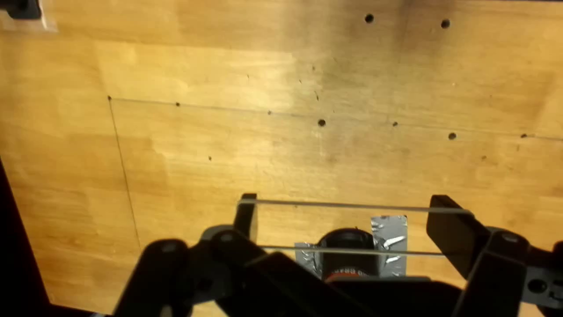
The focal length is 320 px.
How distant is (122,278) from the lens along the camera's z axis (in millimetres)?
610

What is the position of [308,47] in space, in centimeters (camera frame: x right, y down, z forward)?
(3.1, -13.5, 38.6)

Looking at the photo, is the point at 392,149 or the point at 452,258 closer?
the point at 452,258

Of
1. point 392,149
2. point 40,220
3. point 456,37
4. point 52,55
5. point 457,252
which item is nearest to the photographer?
point 457,252

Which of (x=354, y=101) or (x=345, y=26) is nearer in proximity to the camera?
(x=345, y=26)

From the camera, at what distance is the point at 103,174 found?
517mm

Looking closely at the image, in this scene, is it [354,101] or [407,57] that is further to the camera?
[354,101]

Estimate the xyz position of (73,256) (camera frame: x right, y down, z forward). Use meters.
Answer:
(-0.396, 0.183, 0.611)

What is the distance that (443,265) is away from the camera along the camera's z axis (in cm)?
47.1

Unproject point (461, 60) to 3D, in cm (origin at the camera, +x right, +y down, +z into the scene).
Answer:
(19.9, -11.1, 36.1)

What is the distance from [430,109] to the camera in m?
0.388

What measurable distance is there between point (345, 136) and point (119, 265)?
1.569ft

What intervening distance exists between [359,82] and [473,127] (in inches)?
5.76

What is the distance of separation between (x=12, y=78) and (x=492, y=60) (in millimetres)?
637

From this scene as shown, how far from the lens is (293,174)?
45.5cm

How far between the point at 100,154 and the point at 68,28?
0.181 metres

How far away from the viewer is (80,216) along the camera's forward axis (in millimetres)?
565

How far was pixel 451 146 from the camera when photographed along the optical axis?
0.400 metres

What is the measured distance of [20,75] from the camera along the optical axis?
469 mm

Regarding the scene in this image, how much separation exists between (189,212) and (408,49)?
389 millimetres

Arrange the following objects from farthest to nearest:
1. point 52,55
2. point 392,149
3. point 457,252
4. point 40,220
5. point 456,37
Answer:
point 40,220, point 52,55, point 392,149, point 456,37, point 457,252

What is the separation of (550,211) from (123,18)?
594mm

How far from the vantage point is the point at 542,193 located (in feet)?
1.324
